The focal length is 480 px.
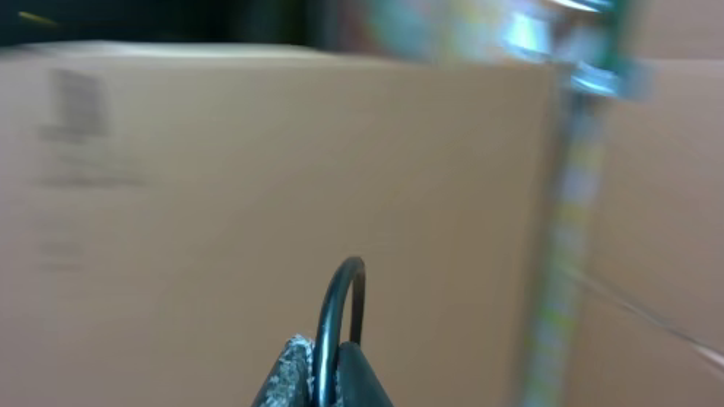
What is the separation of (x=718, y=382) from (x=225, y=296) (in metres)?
0.572

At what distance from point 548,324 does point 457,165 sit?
32.6 cm

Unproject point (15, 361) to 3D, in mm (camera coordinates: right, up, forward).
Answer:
(-412, -188, 538)

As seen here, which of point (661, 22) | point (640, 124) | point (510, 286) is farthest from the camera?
point (510, 286)

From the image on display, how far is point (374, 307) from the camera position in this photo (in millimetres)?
665

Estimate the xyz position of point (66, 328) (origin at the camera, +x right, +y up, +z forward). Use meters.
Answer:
(-0.354, -0.151, 0.547)

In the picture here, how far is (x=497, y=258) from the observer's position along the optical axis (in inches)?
27.93

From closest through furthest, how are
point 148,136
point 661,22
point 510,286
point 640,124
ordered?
point 148,136 < point 661,22 < point 640,124 < point 510,286

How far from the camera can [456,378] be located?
2.427ft

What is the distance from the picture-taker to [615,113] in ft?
2.071

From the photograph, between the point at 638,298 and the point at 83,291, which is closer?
the point at 83,291

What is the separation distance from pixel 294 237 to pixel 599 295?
0.434 m

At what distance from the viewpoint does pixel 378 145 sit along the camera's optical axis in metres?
0.606

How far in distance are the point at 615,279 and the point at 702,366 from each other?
0.136 m

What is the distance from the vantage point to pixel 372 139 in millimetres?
602

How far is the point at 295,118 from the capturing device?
565 millimetres

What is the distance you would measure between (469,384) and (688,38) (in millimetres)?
546

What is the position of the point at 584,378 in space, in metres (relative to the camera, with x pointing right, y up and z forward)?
(0.329, -0.259, 0.727)

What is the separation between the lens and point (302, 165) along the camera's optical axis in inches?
22.93

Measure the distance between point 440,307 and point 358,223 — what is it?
186mm

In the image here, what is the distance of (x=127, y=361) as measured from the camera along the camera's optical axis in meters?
0.579

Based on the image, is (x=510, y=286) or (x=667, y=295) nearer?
(x=667, y=295)

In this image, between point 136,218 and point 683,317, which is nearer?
point 136,218
